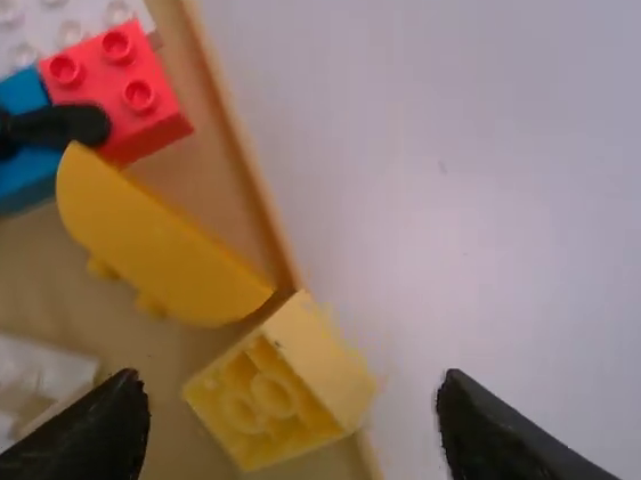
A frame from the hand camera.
Relative to the blue brick at (18, 182), the pale yellow block at (290, 389) is on the right in the image.
The photo shows the pale yellow block at (290, 389), relative to the red block at (112, 70), on the right.
The blue brick at (18, 182) is the target; the vertical direction the red block at (112, 70) needs to travel in the image is down.
The way the red block at (112, 70) must go, vertically in the frame, to land at the pale yellow block at (290, 389) is down.
